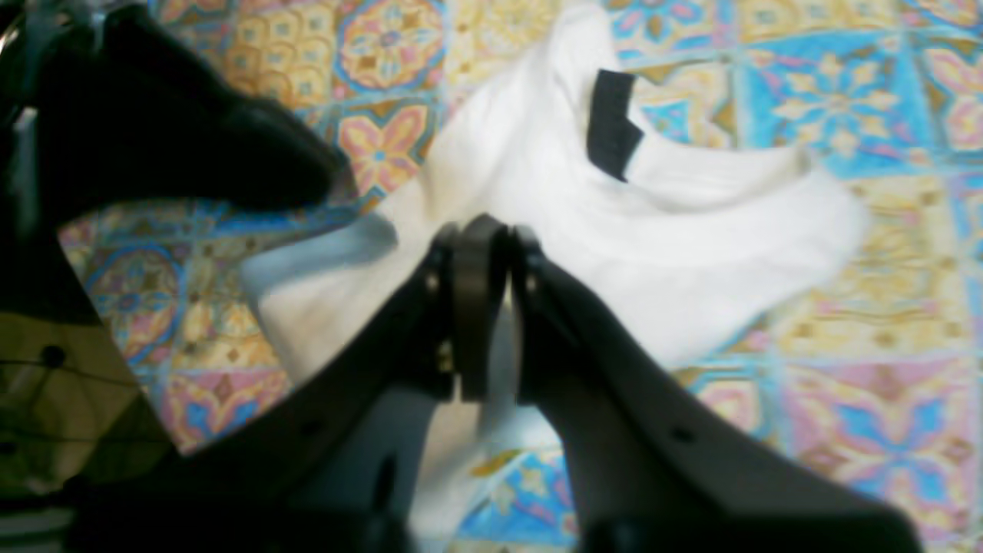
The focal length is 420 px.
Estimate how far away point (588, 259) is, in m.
0.226
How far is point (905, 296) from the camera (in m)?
0.198
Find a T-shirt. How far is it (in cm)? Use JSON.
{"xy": [692, 230], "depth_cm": 21.9}
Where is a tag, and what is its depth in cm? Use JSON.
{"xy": [610, 122], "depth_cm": 23.8}
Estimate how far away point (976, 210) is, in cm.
20.1
